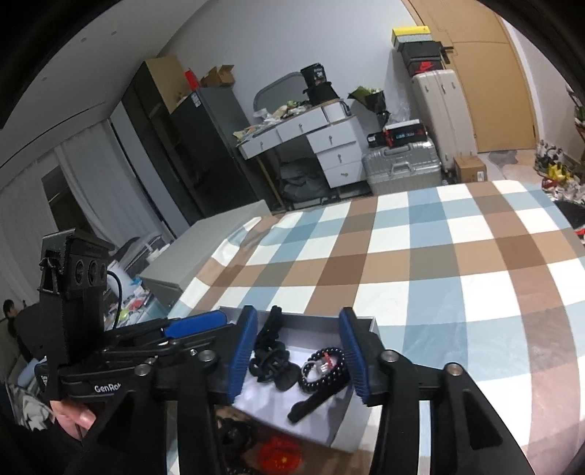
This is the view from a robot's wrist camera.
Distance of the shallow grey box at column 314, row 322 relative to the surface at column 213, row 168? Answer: About 211.6 centimeters, straight-line.
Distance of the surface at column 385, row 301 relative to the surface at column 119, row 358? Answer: About 25.3 centimeters, straight-line.
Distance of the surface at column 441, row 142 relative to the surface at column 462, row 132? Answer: About 17.6 centimeters, straight-line.
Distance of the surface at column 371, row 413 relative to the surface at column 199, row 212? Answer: About 277.8 centimeters, straight-line.
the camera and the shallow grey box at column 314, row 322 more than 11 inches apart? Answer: No
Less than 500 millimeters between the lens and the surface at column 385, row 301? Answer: Yes
